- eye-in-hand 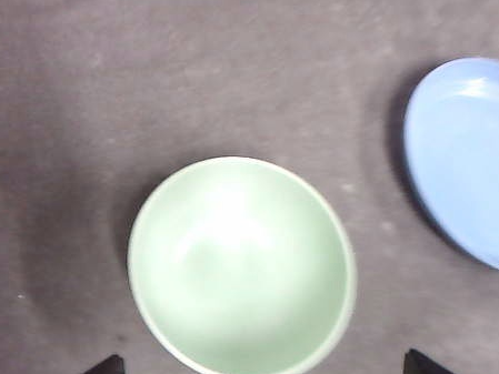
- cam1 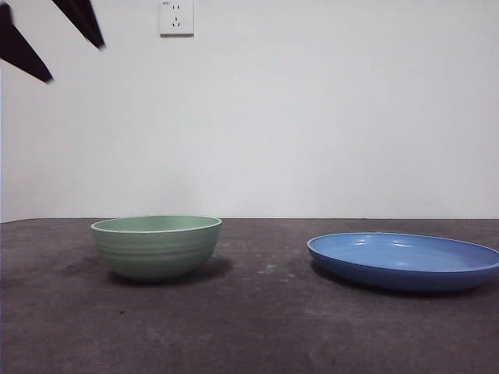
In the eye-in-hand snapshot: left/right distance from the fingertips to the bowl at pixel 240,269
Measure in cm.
1.8 centimetres left
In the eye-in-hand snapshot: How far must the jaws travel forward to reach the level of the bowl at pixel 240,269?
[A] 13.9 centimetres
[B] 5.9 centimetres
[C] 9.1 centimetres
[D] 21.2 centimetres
D
